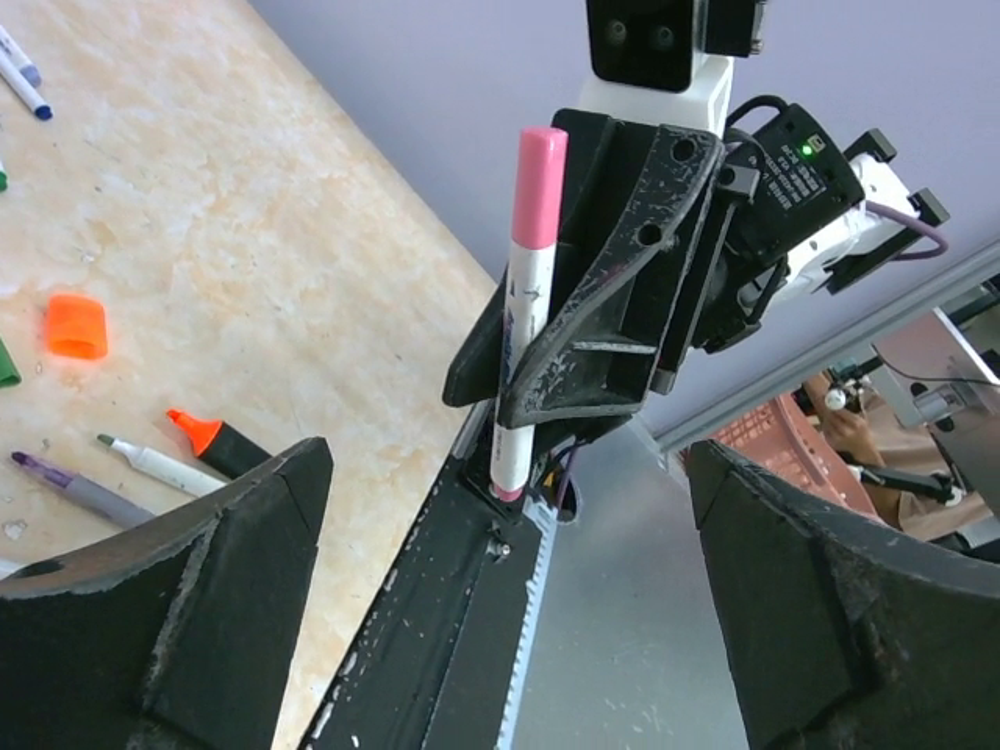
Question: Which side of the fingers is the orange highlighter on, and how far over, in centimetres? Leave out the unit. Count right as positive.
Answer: -16.3

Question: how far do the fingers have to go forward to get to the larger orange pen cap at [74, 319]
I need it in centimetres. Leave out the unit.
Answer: 14.2

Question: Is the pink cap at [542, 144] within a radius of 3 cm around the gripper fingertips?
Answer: no

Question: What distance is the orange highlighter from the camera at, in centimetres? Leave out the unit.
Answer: 34.0

